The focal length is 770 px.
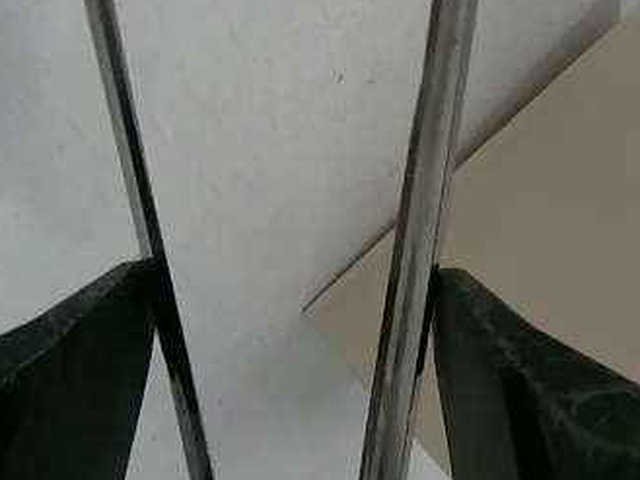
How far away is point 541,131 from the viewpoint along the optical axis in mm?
397

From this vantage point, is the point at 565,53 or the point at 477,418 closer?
the point at 477,418

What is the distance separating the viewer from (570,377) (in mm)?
87

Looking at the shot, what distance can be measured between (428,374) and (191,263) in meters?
0.129

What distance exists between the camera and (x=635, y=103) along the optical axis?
0.389 m

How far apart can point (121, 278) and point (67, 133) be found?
0.383 feet

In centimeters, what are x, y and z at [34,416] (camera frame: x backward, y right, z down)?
(-8.9, -3.3, 2.0)

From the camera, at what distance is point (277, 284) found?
360mm

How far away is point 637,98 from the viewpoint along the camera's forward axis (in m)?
0.390

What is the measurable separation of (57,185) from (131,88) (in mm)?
38

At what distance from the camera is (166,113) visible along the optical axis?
0.250m

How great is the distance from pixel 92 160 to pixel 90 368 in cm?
14.4

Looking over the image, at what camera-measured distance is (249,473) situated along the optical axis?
463 millimetres

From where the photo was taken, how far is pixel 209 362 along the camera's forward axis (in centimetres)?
35.9

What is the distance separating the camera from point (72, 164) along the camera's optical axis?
23.7cm

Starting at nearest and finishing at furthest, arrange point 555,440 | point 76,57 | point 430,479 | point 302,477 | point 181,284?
point 555,440, point 76,57, point 181,284, point 302,477, point 430,479

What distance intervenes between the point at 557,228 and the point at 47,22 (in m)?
0.265

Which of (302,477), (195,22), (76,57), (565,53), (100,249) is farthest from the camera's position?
(302,477)

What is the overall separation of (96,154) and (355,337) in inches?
7.07

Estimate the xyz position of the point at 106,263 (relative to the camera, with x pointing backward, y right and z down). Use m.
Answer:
(-0.273, -0.076, 0.008)

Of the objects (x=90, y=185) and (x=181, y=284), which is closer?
(x=90, y=185)

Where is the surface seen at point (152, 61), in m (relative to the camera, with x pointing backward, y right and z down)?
(-0.234, -0.052, -0.056)

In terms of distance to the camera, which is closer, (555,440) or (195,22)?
(555,440)
